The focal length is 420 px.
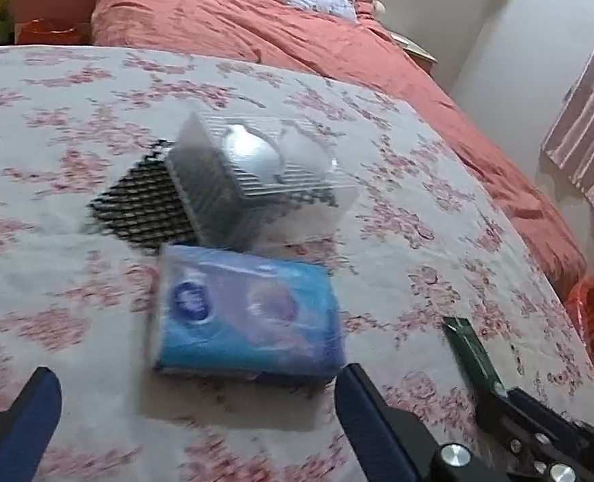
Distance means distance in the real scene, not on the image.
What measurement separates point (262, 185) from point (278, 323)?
0.065 meters

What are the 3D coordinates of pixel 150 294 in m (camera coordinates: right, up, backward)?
(-0.062, -0.023, -0.169)

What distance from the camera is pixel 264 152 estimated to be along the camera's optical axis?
0.661ft

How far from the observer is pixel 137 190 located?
0.685 ft

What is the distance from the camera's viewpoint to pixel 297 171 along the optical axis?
20.5 centimetres

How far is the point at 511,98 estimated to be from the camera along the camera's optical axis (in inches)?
102.04

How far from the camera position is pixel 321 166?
219mm

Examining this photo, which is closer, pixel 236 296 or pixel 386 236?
pixel 236 296

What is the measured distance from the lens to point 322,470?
0.471 ft

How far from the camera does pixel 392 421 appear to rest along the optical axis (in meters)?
0.089

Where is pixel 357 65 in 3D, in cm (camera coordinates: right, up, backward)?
(25.7, 66.2, -149.3)

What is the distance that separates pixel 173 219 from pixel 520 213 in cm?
111.7

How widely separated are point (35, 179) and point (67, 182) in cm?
1.8

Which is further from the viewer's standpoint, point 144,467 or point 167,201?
point 167,201

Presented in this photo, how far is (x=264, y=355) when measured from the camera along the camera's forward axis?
14.6 centimetres

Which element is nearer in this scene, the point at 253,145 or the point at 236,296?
the point at 236,296

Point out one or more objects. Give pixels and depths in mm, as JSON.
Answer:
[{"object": "blue soft tissue pack", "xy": [247, 316], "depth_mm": 153}]

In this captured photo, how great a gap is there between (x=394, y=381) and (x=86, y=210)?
171mm
